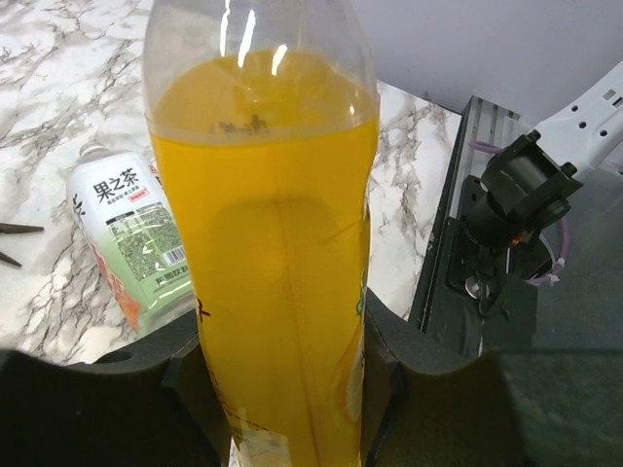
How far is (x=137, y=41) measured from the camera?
57.8 centimetres

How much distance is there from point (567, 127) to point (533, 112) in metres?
0.356

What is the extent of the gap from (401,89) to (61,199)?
1.896 ft

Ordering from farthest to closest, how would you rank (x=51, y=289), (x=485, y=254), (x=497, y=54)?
(x=497, y=54)
(x=485, y=254)
(x=51, y=289)

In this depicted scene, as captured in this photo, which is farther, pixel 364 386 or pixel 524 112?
pixel 524 112

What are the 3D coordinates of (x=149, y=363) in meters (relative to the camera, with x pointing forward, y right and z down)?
(0.068, -0.030, 0.023)

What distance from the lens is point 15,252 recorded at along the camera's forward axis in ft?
1.191

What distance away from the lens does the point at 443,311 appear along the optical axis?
428 mm

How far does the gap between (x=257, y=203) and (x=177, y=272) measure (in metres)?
0.264

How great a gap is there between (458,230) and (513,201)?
0.106 m

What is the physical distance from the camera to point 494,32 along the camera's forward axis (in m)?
0.590

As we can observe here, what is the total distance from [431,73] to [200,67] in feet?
2.302

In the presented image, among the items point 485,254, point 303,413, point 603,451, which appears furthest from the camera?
point 485,254

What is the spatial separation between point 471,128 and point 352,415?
633 millimetres

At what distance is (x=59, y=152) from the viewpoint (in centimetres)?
43.7

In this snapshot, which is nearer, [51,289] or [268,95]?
[268,95]

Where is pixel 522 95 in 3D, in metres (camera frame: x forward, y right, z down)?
(0.645, 0.354, -0.243)

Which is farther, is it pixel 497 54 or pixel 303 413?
pixel 497 54

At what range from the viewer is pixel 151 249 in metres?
0.311

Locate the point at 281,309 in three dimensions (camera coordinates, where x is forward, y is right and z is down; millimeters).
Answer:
(71, -6, 13)

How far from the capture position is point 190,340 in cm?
8.2

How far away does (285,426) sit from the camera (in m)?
0.088

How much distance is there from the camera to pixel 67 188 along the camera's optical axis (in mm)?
347
